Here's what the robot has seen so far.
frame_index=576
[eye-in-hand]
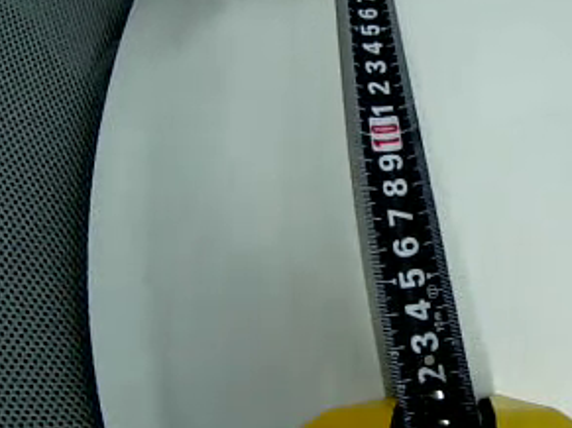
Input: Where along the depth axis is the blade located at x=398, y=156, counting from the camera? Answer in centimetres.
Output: 12.8
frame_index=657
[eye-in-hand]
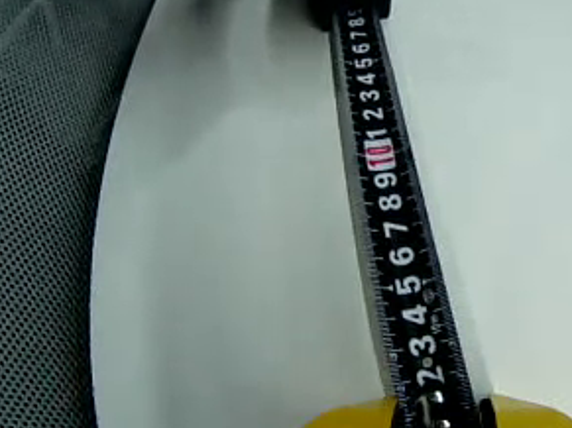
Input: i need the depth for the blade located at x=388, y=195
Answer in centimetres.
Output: 13.8
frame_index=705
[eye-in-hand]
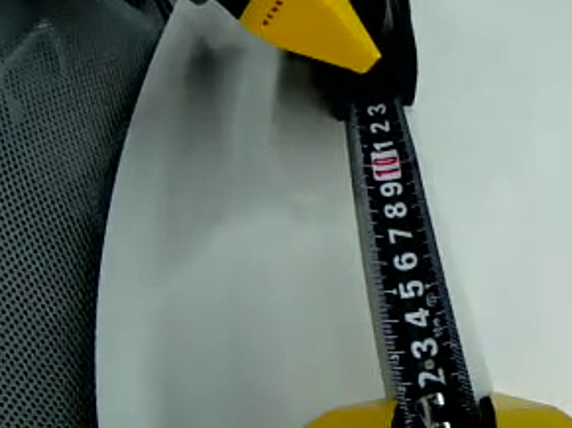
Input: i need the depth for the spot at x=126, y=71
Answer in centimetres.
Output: 26.9
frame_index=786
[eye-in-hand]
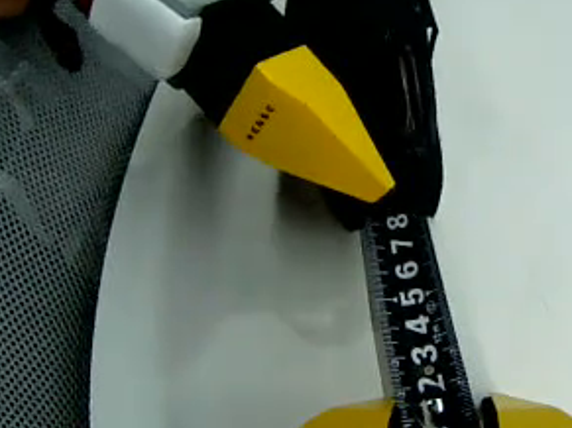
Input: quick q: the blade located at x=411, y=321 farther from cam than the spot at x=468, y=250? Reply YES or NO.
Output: NO
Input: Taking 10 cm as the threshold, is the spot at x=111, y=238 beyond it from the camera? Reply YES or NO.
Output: YES
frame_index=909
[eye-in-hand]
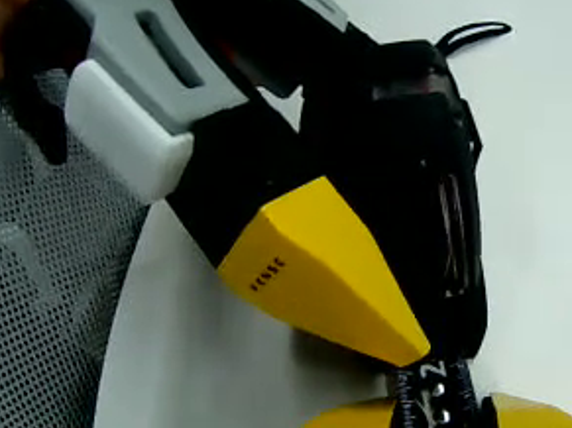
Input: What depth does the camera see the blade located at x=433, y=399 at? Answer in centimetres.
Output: 10.4
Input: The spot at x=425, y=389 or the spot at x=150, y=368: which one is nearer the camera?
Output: spot at x=425, y=389
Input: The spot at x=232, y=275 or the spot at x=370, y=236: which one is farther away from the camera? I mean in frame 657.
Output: spot at x=232, y=275
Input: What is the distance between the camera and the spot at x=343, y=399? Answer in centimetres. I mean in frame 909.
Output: 13.1
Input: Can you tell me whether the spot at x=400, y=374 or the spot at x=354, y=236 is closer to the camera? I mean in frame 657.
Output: spot at x=400, y=374
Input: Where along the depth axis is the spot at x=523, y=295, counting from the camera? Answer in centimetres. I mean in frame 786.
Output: 12.3
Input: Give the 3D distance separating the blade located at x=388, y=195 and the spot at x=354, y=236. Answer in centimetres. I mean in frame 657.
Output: 2.2
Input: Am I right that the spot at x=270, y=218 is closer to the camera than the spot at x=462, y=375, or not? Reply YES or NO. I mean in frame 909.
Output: YES
